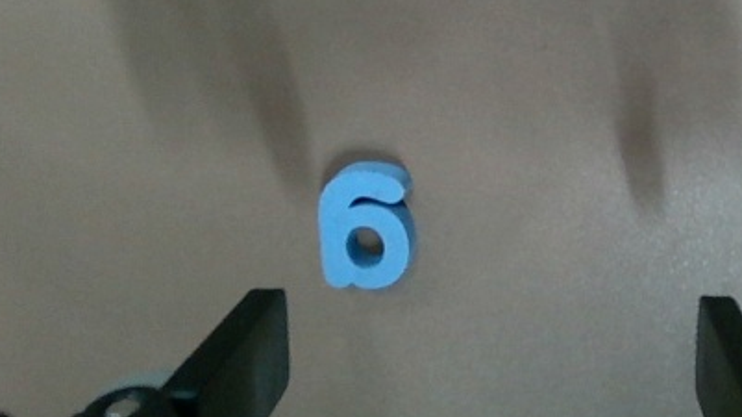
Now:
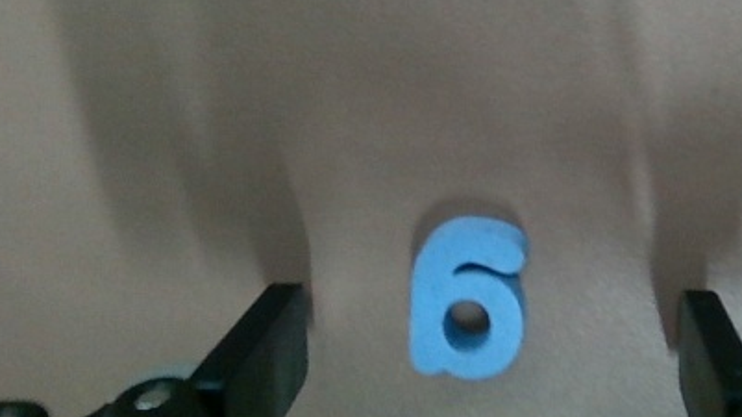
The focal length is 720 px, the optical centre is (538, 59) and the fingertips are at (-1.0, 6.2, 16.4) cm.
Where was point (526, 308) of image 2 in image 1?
[412, 228]
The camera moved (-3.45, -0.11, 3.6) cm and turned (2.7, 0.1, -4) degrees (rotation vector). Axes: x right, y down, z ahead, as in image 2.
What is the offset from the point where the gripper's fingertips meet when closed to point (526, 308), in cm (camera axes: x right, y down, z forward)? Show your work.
Same point in image 1: (412, 228)
Lens distortion: small
Without the rotation = (412, 228) rotated by (-2.7, -0.1, 4) degrees = (396, 255)
Parallax in x = 396 − 526 = -130 px
Pixels from centre = 396 − 538 = -142 px
Depth = (focal length × move right − pixels from centre × move ahead) / parallax = (720 × (-3.45) − (-142) × 3.6) / (-130) = (-2484 − (-511.2)) / (-130) = -1972.8 / (-130) = 15.2 cm
Right of the camera = (x − centre x) × depth / focal length = (526 − 538) × 15.2 / 720 = -0.3 cm
Down from the camera = (y − centre y) × depth / focal length = (308 − 59) × 15.2 / 720 = 5.3 cm
Offset = (right, down, depth) − fingertips = (-0.3, 5.3, 15.2) − (-1.0, 6.2, 16.4) = (0.7, -0.9, -1.2) cm
Between the fingers? maybe
